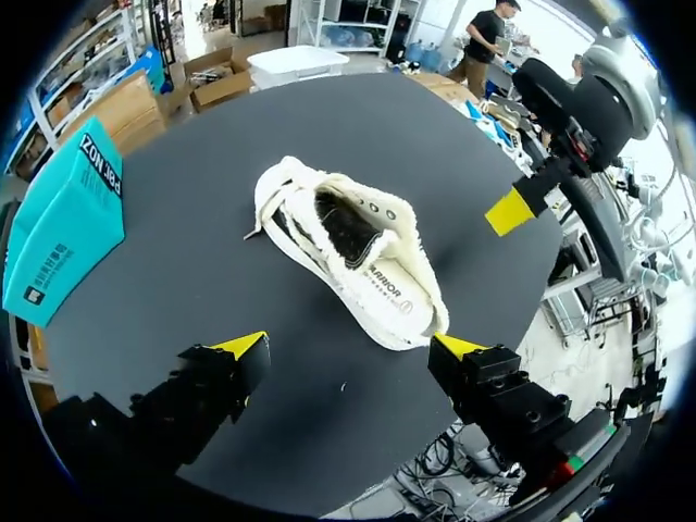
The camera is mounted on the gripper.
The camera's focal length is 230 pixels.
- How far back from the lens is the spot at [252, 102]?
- 0.373 m.
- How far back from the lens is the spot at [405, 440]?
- 0.191 m.
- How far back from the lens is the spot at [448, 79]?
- 1.264 m.
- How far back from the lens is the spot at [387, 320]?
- 0.207 m.
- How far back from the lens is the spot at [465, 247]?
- 0.307 m.
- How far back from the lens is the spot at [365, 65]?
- 2.165 m.
